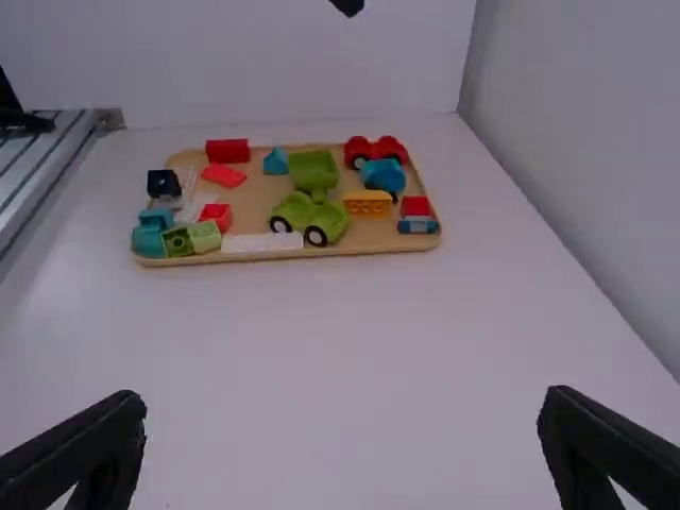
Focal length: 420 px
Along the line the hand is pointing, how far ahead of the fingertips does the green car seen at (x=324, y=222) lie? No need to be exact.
40 centimetres
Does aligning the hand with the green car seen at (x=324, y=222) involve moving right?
Nope
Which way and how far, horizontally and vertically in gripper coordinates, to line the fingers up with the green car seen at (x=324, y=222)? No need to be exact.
2 centimetres to the left, 10 centimetres down
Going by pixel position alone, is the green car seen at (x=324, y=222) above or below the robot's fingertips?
Above
